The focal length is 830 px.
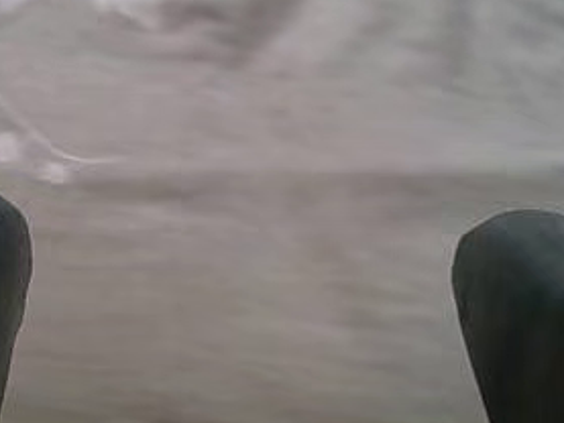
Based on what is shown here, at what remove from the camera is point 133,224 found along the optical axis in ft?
0.926

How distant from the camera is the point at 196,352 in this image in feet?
0.880

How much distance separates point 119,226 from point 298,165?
0.070 m

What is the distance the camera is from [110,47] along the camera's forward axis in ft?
1.026

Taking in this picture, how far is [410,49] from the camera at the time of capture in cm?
33.7

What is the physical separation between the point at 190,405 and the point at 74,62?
0.450 feet

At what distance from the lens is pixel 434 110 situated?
32.6cm

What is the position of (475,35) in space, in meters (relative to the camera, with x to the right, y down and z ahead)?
(0.078, -0.072, 0.346)

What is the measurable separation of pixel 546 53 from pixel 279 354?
6.80 inches

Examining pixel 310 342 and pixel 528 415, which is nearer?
pixel 528 415

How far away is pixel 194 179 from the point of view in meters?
0.294

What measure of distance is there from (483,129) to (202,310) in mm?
132

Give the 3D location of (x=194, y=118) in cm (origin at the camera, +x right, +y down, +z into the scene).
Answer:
(-3.4, -3.5, 30.5)

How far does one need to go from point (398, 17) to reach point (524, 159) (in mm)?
77

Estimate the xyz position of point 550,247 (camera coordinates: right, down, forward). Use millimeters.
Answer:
(28, 4, 91)

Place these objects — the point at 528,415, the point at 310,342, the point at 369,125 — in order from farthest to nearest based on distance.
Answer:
the point at 369,125 > the point at 310,342 > the point at 528,415

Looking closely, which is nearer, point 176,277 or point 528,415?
point 528,415

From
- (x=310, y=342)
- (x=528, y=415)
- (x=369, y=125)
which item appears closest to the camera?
(x=528, y=415)

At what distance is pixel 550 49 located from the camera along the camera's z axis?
35.0 centimetres

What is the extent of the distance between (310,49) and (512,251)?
243 millimetres

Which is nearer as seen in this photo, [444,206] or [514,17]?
[444,206]

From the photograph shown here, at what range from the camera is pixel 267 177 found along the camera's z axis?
0.300 m

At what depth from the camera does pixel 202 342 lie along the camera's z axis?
0.886 feet
